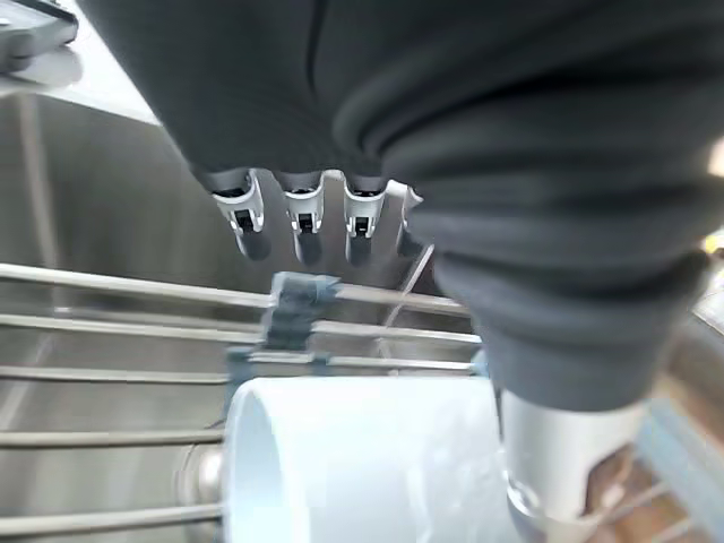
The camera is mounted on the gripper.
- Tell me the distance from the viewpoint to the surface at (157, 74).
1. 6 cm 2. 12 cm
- 1
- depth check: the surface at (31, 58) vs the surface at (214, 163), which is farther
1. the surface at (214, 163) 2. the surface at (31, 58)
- 2
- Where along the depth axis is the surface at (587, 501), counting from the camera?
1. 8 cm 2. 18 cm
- 1
